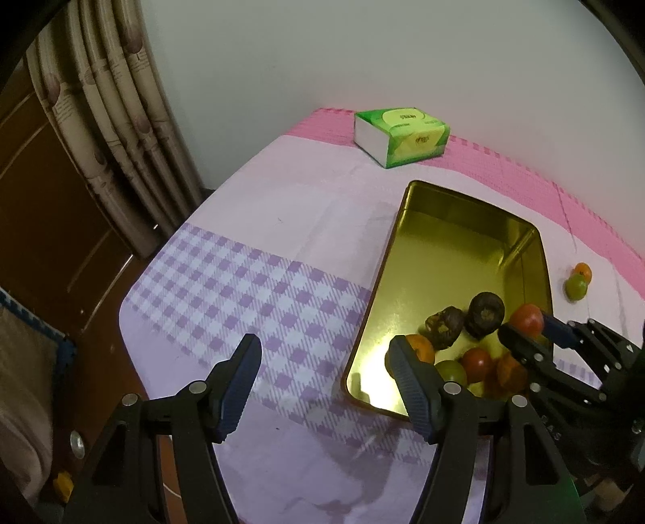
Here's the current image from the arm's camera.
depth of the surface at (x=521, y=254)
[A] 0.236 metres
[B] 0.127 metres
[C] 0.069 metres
[A]

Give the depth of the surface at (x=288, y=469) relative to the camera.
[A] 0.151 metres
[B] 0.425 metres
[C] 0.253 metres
[A]

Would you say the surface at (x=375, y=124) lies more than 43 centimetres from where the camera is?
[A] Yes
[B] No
[B]

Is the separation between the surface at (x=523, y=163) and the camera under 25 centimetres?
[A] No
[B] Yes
[A]

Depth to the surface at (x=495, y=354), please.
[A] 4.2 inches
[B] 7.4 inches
[B]

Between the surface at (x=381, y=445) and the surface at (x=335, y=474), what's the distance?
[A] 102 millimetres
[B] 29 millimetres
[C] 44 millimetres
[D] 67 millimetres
[C]

